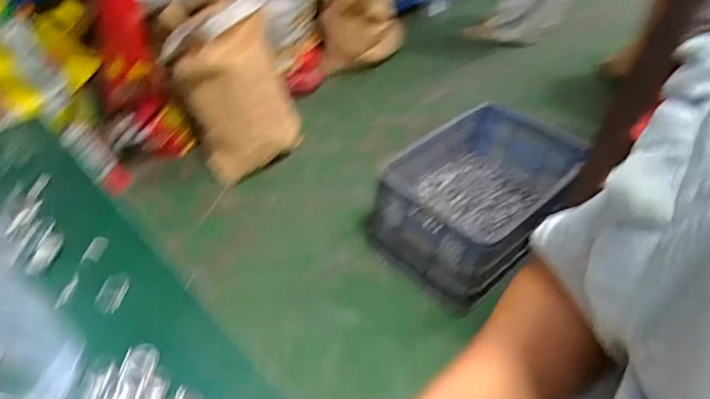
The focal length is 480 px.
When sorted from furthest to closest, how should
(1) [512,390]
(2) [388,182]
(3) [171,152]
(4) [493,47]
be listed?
1. (4) [493,47]
2. (3) [171,152]
3. (2) [388,182]
4. (1) [512,390]

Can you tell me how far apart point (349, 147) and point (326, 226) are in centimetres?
49.9

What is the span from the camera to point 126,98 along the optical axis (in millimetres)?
1473

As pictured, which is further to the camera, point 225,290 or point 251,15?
point 251,15

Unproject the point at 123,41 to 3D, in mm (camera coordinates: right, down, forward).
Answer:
(-794, -542, 1582)

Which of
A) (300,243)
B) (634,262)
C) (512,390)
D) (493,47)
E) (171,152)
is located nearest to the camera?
(634,262)

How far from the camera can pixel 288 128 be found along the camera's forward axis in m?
1.762

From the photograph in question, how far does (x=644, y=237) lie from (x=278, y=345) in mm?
1119

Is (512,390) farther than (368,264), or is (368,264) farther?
(368,264)

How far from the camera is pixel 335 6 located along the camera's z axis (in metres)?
2.135

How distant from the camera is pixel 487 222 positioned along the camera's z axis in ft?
4.365

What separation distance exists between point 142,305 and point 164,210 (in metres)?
1.245

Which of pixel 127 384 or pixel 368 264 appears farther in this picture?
pixel 368 264

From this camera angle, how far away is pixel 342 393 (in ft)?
3.933

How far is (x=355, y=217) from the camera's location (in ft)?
4.791

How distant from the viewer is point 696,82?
0.218m

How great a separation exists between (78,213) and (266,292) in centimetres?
90.4

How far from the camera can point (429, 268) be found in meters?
1.234

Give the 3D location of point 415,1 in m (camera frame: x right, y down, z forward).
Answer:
(0.334, -1.127, 2.753)

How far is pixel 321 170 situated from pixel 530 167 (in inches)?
27.62

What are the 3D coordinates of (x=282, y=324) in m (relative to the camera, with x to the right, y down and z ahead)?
(-0.193, 0.327, 1.259)

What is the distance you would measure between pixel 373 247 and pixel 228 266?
41.5 cm

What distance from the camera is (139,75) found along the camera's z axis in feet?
4.709
